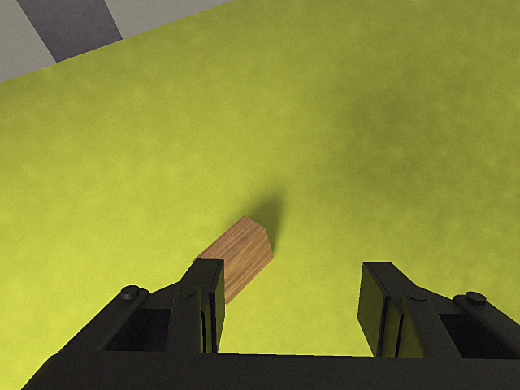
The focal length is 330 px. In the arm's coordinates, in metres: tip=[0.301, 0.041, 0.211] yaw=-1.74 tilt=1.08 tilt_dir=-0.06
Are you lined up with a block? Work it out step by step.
Block: pixel (240, 254)
Going straight down, the gripper lands at: (318, 387)
Error right in the picture ≈ -0.042 m
Error up in the picture ≈ 0.076 m
Picture right, in the arm's axes = (cos(yaw), sin(yaw)) = (cos(-1.74), sin(-1.74)) = (-0.168, -0.986)
Picture up, in the arm's axes = (-sin(yaw), cos(yaw)) = (0.986, -0.168)
Move = error right × picture right + error up × picture up = -0.042 × (-0.168, -0.986) + 0.076 × (0.986, -0.168) = (0.082, 0.029) m
Target = tip + move = (0.301, 0.041) + (0.082, 0.029) = (0.383, 0.070) m
Distance to move = √(0.082² + 0.029²) = 0.087 m
Lined up (within 0.02 m)? 0.087 ≥ 0.02, so no
